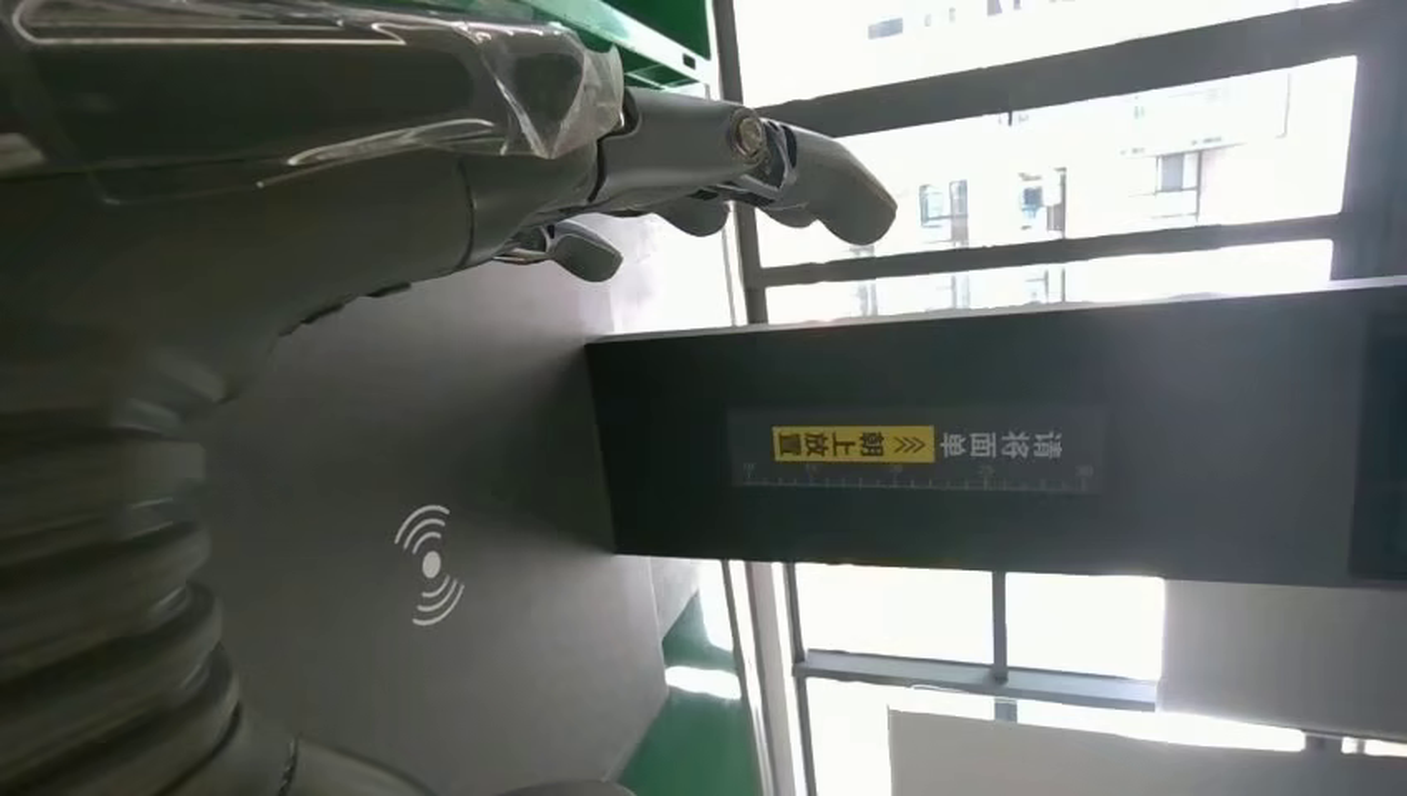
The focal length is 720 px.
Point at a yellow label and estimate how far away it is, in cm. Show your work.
Location: (803, 443)
Endpoints: (774, 445), (933, 445)
Span in the image = 933 - 774 = 159 px
Actual span ≈ 8.7 cm
Distance from the camera = focal length * actual span / span in the image = 720 * 8.7 / 159 = 39.4 cm
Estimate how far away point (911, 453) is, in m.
0.390
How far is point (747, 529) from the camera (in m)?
0.430
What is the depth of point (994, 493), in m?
0.381
